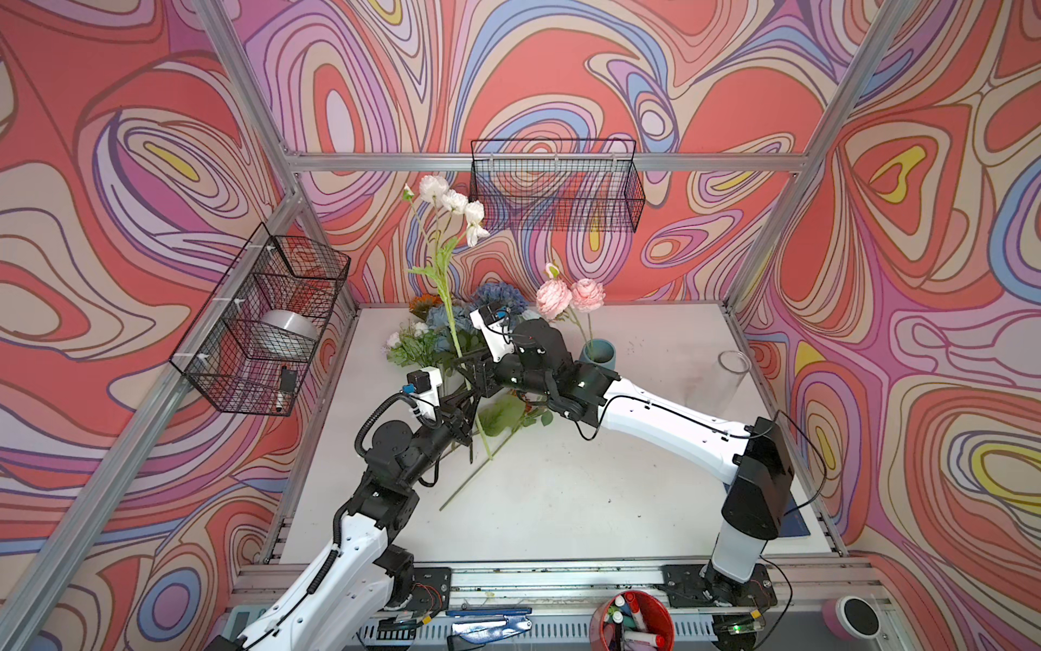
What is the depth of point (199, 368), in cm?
63.5
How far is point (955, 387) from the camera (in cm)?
62.0
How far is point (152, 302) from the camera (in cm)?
59.6
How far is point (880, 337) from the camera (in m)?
0.754
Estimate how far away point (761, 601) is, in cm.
72.9
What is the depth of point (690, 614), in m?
0.721
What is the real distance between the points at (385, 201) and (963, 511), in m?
1.272
